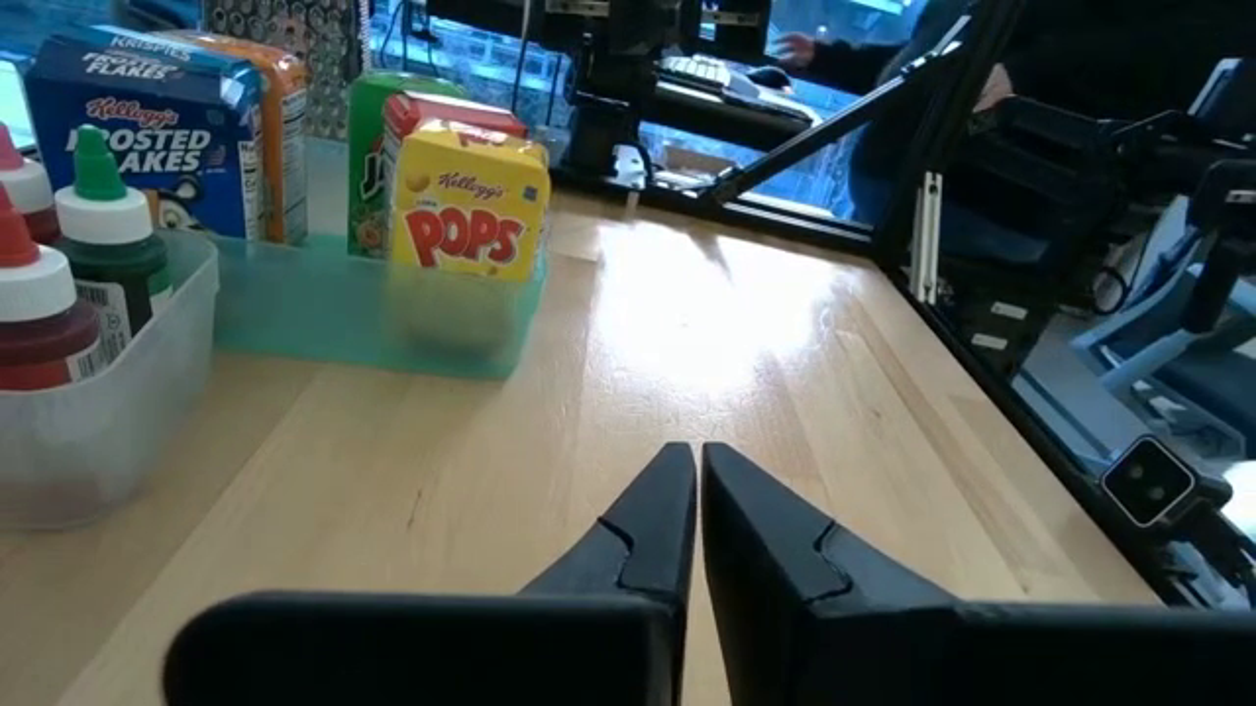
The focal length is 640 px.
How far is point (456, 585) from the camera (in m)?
0.246
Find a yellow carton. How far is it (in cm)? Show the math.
Location: (468, 173)
Endpoints: (396, 187), (545, 212)
Span in pixels = √((545 - 396)² + (212 - 187)²) = 151 px
Physical span ≈ 7.6 cm
Depth = focal length × physical span / span in pixels = 640 × 7.6 / 151 = 32.2 cm
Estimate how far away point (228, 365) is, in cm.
32.1
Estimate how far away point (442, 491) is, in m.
0.285
